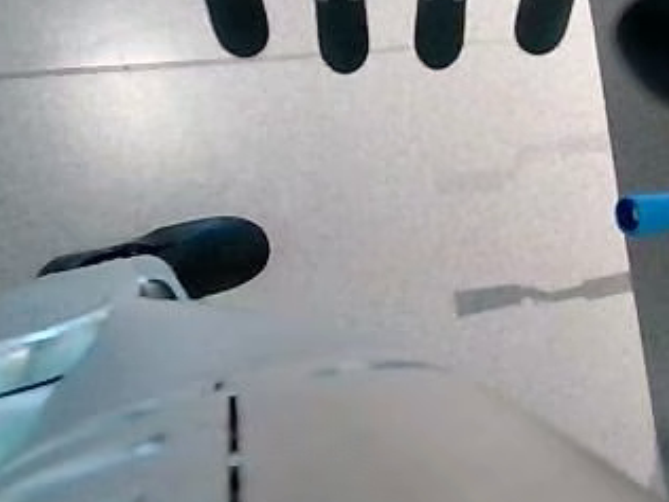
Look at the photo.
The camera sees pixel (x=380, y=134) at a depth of sixty-nine centimetres.
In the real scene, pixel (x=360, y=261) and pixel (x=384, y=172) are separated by ten centimetres, point to point.
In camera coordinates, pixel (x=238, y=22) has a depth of nineteen centimetres.
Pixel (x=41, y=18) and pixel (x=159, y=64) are ten centimetres apart.
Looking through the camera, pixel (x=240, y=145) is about sixty-five centimetres away.
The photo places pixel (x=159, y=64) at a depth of sixty-three centimetres.
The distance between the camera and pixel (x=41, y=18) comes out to sixty-one centimetres.
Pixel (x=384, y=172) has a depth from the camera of sixty-nine centimetres.
